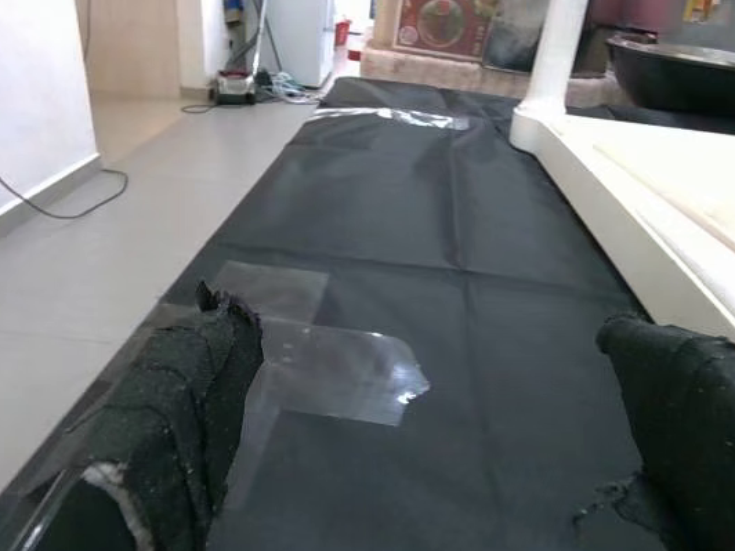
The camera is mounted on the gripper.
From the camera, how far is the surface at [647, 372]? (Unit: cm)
8.7
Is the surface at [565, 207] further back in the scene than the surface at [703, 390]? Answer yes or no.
Yes.
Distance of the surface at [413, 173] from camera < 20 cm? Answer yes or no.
No.
